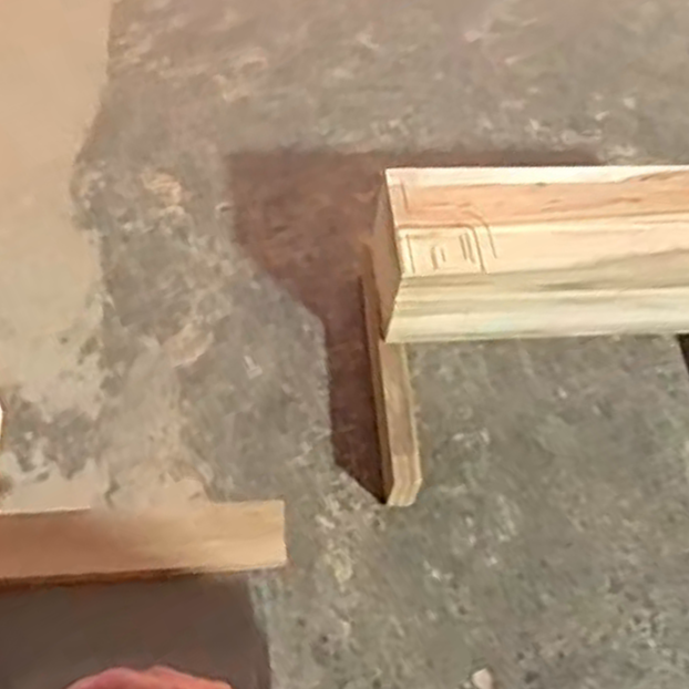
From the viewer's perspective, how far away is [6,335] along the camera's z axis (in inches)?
62.79

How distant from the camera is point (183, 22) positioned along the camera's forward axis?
2.017m

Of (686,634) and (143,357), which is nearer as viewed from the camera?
(686,634)

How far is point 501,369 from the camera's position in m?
1.620

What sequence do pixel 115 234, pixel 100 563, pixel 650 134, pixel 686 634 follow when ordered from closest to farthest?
pixel 100 563, pixel 686 634, pixel 115 234, pixel 650 134

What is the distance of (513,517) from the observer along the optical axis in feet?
4.864

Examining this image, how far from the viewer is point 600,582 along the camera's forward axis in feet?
4.698

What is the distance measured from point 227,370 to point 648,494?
75.0 cm

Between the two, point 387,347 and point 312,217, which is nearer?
point 387,347

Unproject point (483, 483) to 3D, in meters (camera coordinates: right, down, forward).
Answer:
(0.233, 0.235, 1.507)

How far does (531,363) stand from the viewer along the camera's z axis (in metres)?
1.633

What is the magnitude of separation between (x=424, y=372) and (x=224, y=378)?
359mm

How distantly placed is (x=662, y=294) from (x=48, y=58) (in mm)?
1388

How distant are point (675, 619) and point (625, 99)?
1140 millimetres

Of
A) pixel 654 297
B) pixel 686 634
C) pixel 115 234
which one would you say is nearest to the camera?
pixel 686 634

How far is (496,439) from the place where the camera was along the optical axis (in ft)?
5.057

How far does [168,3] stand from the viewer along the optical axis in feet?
6.609

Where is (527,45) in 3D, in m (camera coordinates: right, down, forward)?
(0.413, -0.676, 2.030)

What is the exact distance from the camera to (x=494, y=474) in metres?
1.516

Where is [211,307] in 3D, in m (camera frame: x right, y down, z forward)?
(-0.252, -0.070, 1.656)

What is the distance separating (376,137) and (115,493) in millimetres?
921

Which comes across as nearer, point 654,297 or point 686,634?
point 686,634

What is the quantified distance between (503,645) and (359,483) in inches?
13.43
